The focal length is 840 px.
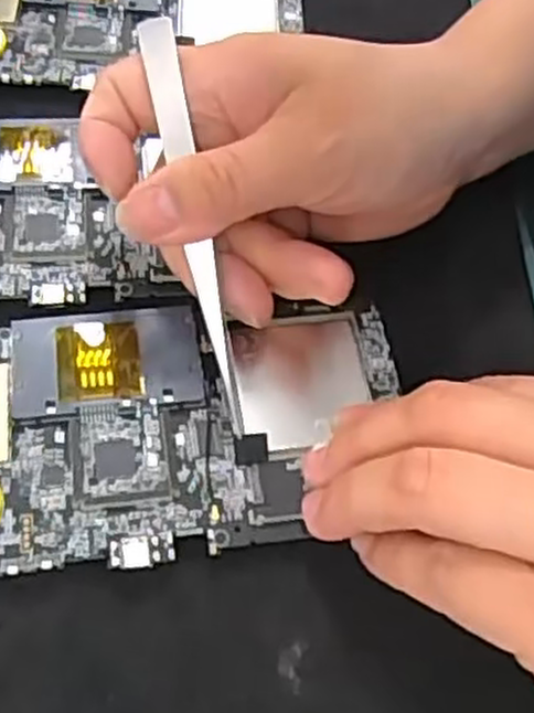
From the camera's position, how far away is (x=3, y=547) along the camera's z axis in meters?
0.24

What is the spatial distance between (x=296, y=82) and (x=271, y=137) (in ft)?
0.06

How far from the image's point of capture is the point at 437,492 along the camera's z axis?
20.5cm

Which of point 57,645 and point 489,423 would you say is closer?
point 489,423

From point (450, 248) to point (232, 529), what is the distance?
130 millimetres

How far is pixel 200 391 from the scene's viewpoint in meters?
0.26

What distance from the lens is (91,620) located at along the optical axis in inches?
9.56

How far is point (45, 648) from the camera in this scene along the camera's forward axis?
0.784 feet

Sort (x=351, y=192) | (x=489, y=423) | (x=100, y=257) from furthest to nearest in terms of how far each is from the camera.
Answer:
(x=100, y=257), (x=351, y=192), (x=489, y=423)

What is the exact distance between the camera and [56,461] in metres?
0.25

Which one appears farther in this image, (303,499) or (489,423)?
(303,499)

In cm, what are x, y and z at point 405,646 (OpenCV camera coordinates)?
(3.5, 7.2, 24.3)

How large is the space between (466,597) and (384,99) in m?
0.13

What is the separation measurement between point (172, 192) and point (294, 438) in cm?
8.2

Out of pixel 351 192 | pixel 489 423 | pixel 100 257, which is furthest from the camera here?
pixel 100 257

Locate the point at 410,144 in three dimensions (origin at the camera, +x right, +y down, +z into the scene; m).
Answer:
(0.041, -0.060, 0.235)

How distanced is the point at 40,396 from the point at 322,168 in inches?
4.21

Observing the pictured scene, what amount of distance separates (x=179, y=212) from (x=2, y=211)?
0.267ft

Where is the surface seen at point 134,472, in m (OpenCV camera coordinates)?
(-0.039, 0.032, 0.251)

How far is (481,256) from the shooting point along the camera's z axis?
1.009 feet

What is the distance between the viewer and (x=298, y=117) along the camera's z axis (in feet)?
0.75

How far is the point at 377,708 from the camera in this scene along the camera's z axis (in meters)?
0.24
